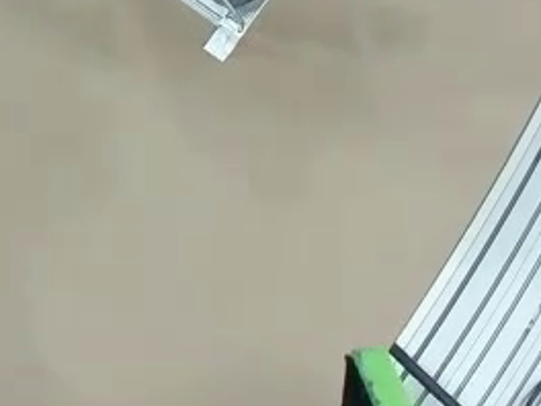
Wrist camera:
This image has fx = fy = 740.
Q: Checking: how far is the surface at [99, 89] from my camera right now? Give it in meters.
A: about 0.497 meters
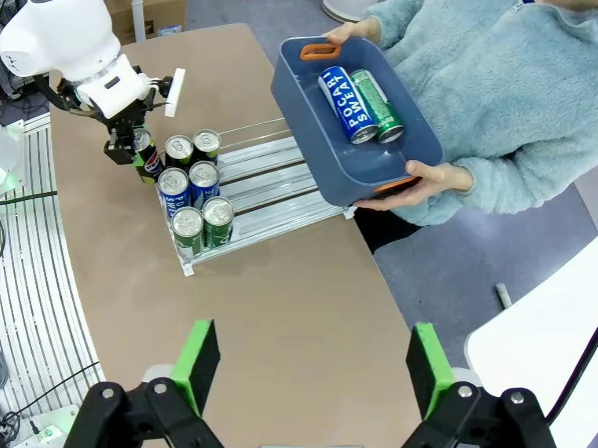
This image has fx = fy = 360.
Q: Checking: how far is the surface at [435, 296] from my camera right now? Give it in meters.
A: about 1.774 meters
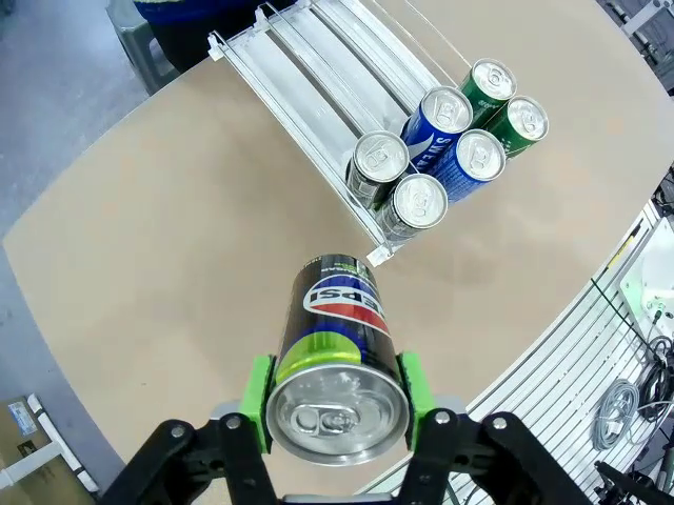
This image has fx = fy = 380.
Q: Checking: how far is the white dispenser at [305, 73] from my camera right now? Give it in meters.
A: about 0.473 meters
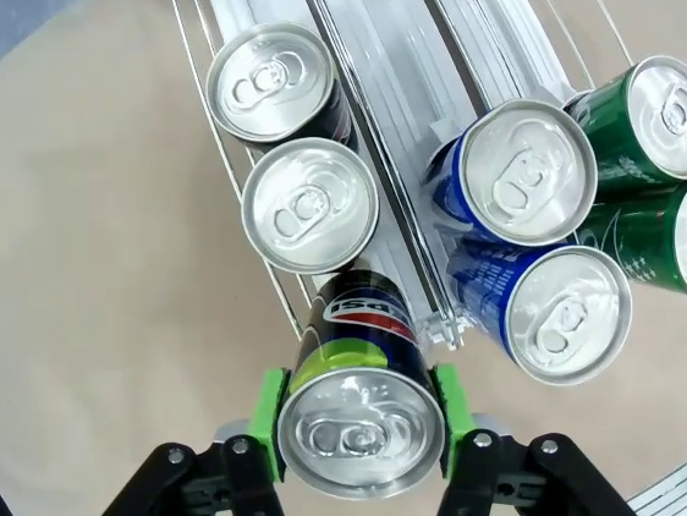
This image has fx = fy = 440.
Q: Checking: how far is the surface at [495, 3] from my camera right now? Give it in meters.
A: about 0.263 meters
